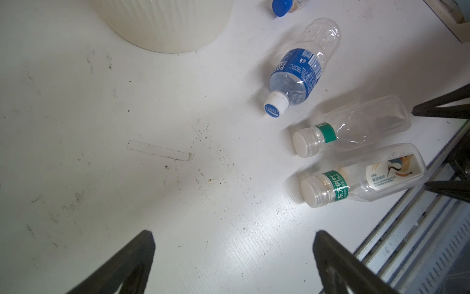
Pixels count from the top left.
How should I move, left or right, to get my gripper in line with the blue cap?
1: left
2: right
2
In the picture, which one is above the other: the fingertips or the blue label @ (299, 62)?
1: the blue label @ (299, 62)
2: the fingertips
1
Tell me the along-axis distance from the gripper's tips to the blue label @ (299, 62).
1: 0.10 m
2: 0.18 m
2
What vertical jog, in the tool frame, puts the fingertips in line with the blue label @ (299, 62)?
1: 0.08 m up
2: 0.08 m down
1
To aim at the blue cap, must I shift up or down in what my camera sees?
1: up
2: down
1
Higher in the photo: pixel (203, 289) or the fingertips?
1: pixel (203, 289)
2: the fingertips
2
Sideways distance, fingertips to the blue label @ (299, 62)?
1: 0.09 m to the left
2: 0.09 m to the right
2
